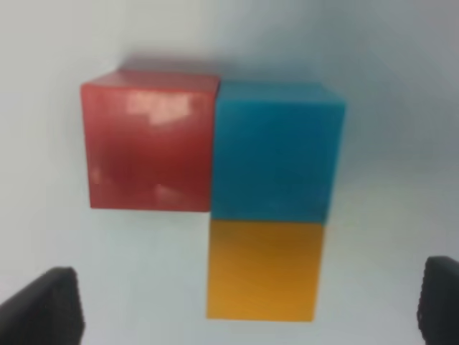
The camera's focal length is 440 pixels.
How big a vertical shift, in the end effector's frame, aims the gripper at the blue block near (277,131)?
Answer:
3.5 centimeters up
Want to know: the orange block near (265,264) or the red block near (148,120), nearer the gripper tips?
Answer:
the orange block
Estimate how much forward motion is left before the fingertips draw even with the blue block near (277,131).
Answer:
2.4 centimeters
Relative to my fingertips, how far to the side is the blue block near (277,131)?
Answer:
1.2 centimeters right
